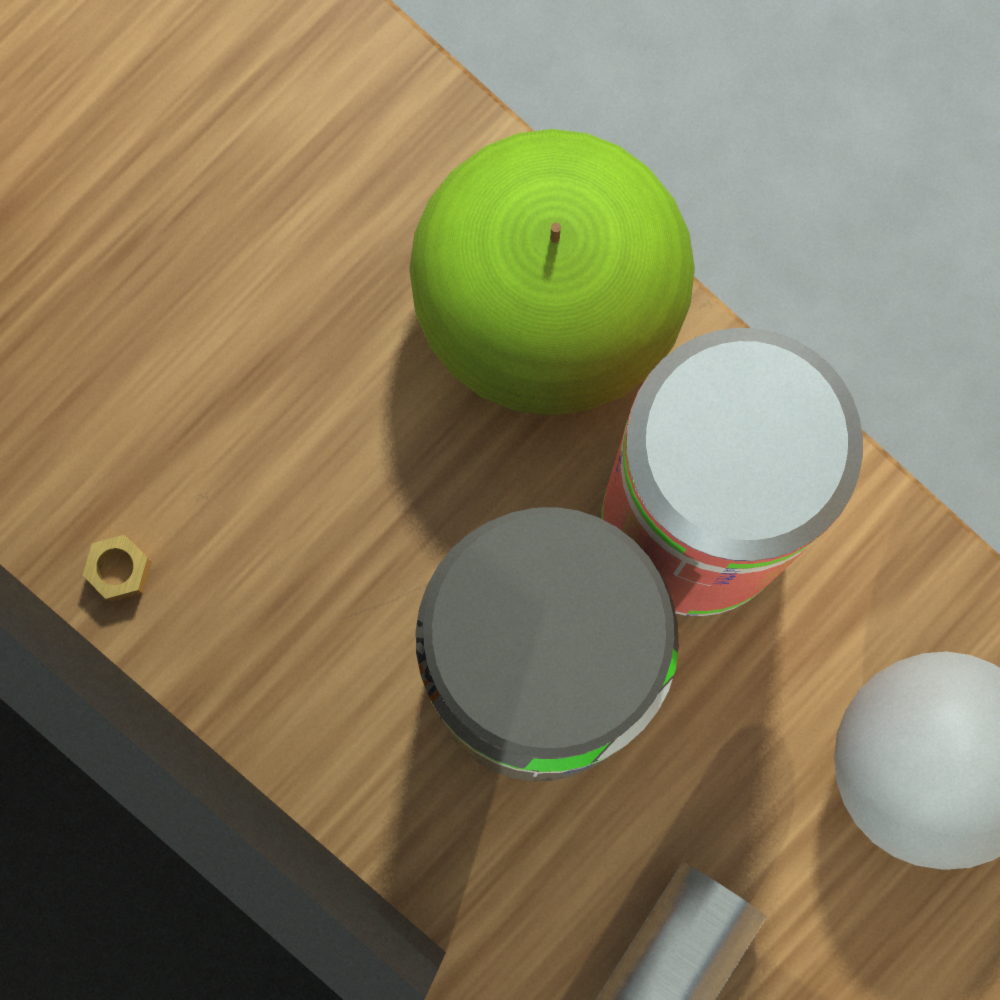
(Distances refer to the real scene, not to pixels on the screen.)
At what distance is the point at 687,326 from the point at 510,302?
85mm

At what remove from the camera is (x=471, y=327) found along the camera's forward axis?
570 mm

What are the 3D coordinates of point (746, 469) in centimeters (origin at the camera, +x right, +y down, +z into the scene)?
(5.5, -0.7, 48.8)

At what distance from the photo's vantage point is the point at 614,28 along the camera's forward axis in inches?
56.59

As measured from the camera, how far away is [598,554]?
0.493 meters

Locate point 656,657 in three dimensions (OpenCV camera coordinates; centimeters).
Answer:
(3.5, 3.5, 48.9)

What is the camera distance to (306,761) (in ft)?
2.007

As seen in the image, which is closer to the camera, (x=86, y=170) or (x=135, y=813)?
(x=135, y=813)

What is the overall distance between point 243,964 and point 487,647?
0.525ft

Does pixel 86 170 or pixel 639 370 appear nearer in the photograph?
pixel 639 370

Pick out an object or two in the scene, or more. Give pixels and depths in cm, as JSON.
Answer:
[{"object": "ball", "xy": [925, 760], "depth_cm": 55.7}, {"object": "nut", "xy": [99, 558], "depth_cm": 61.3}]

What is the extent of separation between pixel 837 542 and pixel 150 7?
0.830 feet

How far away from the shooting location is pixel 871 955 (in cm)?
60.4

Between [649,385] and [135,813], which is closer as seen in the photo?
[135,813]

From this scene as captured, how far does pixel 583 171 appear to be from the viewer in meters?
0.569

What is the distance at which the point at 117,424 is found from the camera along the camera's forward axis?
0.626 meters

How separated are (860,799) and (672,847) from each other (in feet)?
0.204

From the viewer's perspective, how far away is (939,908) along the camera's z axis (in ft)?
1.987
